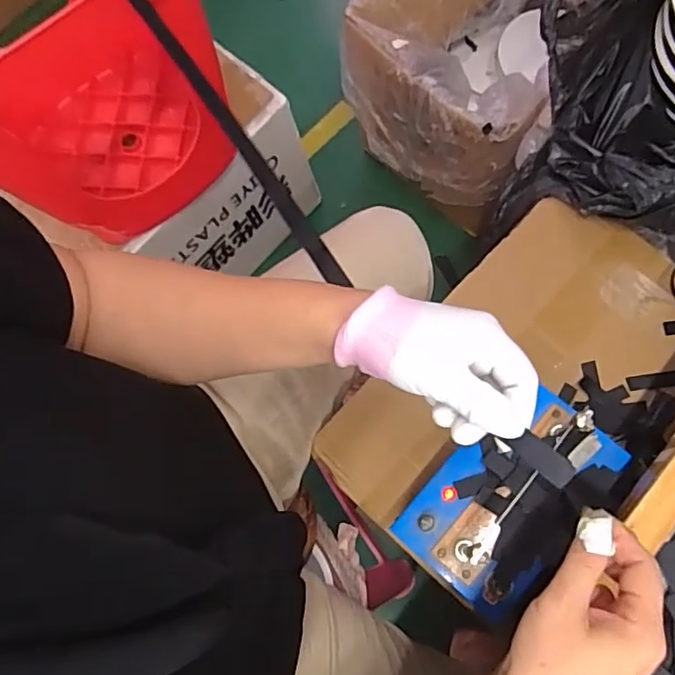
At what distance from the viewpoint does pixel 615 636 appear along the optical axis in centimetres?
25.1

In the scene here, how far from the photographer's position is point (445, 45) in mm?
1085

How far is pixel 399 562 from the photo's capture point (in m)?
0.999

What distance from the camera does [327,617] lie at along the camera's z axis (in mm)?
506

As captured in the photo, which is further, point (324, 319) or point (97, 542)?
point (324, 319)

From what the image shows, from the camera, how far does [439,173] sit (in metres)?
1.021

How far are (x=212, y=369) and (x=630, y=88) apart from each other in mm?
573

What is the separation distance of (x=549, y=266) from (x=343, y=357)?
360mm

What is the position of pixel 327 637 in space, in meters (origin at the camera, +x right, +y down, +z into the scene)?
(-0.008, 0.267, 0.486)

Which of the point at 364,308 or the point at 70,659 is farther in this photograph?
the point at 364,308

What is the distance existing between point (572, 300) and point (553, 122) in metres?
0.240

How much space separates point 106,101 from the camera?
3.240ft

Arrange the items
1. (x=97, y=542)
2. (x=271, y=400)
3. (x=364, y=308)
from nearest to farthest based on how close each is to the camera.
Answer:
(x=97, y=542) < (x=364, y=308) < (x=271, y=400)

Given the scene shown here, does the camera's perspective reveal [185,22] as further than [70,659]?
Yes

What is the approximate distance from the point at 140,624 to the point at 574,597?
0.202 m

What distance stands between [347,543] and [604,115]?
59.1 centimetres

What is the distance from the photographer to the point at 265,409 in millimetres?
557

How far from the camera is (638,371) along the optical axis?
57.2cm

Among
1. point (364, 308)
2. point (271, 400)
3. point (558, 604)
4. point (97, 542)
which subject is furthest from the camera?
point (271, 400)

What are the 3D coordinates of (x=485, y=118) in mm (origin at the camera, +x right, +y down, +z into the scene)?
(228, -325, 880)

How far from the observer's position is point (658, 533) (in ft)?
1.120

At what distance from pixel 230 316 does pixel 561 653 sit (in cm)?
26.0

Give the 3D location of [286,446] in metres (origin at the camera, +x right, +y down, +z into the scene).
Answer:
(-0.047, 0.109, 0.562)
